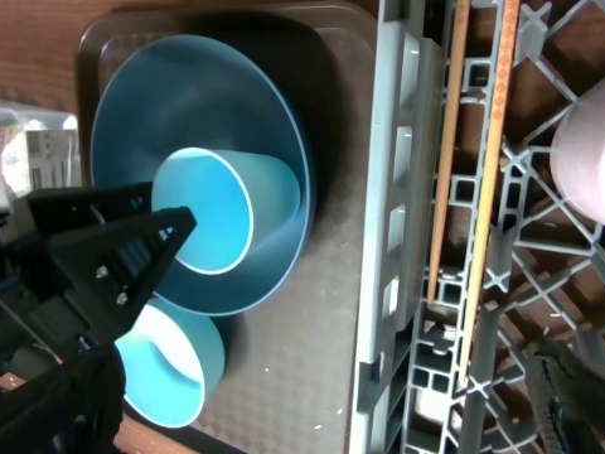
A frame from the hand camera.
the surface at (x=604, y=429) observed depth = 7.0 centimetres
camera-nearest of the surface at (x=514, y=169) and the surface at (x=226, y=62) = The surface at (x=514, y=169)
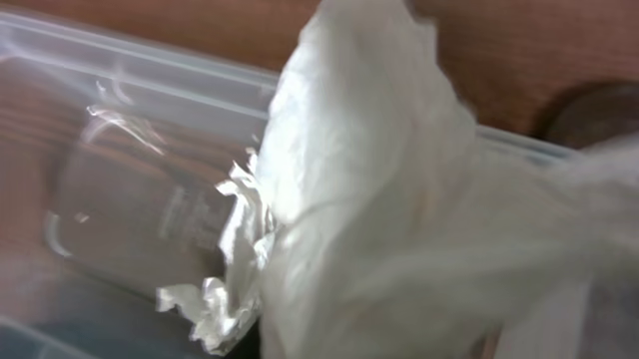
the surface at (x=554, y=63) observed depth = 20.2 centimetres
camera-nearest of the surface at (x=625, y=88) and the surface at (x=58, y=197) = The surface at (x=625, y=88)
